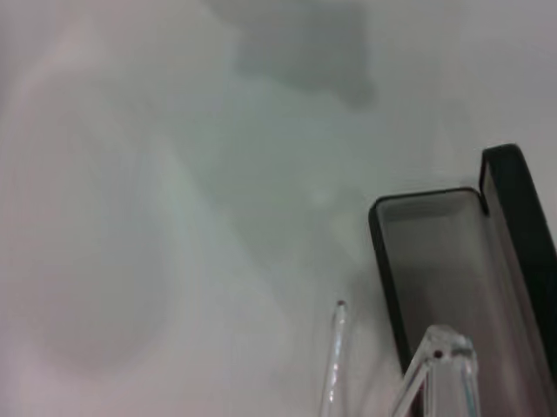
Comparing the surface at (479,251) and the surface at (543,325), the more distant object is the surface at (479,251).
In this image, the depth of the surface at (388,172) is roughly 33 cm.
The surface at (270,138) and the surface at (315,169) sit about 3 cm from each other.
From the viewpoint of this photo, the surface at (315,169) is 33 cm away.
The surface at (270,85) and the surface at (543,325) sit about 21 cm from each other.
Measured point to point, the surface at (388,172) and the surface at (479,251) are 7 cm apart.
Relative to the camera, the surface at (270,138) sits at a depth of 33 cm.
